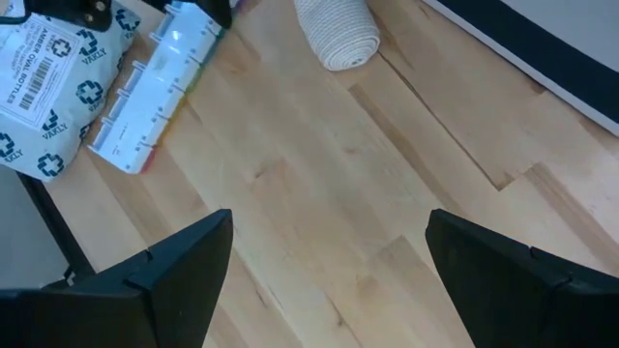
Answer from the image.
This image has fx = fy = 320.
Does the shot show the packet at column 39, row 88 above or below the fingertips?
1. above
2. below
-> 1. above
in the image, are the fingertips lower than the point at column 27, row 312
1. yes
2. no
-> 2. no
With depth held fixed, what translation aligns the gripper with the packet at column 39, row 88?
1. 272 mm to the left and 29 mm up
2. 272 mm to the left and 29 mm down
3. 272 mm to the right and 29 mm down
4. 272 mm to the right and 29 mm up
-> 1. 272 mm to the left and 29 mm up
